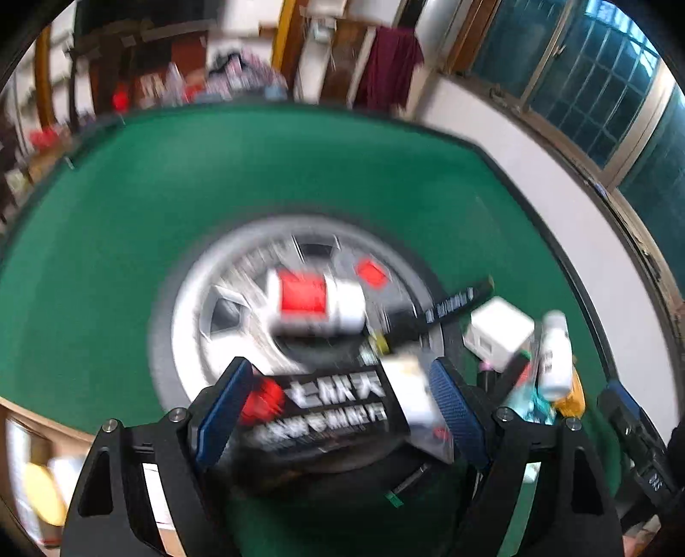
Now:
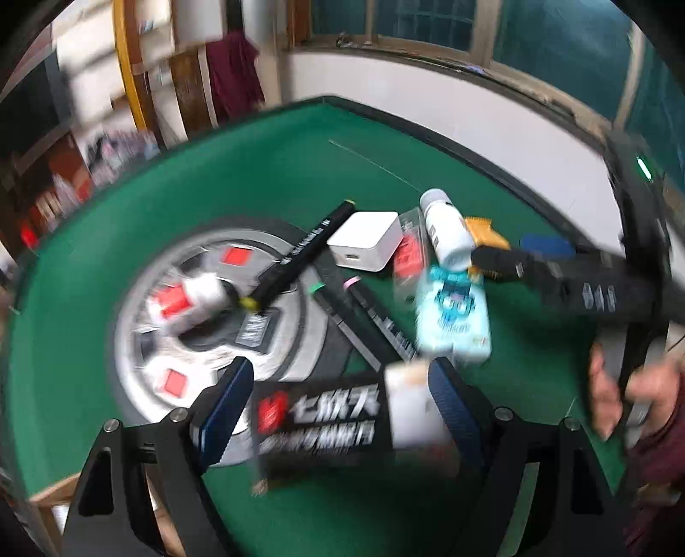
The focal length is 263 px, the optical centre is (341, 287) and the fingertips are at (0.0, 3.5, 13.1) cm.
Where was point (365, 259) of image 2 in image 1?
[495, 355]
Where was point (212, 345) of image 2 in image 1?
[313, 363]
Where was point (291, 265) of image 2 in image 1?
[430, 321]
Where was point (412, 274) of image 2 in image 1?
[517, 385]
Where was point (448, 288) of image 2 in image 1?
[535, 411]
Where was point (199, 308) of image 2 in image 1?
[330, 322]
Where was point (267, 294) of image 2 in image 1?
[398, 338]
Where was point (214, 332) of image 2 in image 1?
[319, 349]
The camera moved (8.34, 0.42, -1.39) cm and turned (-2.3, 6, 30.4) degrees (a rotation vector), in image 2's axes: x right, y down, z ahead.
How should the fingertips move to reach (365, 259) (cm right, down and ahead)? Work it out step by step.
Same point in image 1: (495, 355)
Lens distortion: too large to triangulate
Depth by eye: about 19.1 cm
Right of the camera = (x - centre x) * depth / focal length = (365 - 341) * 19.1 / 263 = 1.7 cm
Down from the camera = (y - centre y) * depth / focal length = (259 - 287) * 19.1 / 263 = -2.0 cm
Offset = (right, down, depth) - fingertips = (1.7, -2.0, 19.1) - (0.0, 3.5, 13.1) = (1.7, -5.5, 6.0) cm
Would the fingertips close on that exact spot? no
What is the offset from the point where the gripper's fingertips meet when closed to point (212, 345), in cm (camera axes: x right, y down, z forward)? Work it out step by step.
Same point in image 1: (313, 363)
Lens distortion: too large to triangulate
Depth by eye: about 16.6 cm
Right of the camera: about -9.0 cm
Down from the camera: about 4.1 cm
Offset = (right, down, depth) - fingertips = (-9.0, 4.1, 16.6) - (0.0, 3.5, 13.1) = (-9.0, 0.6, 3.5) cm
Would the fingertips close on that exact spot? no
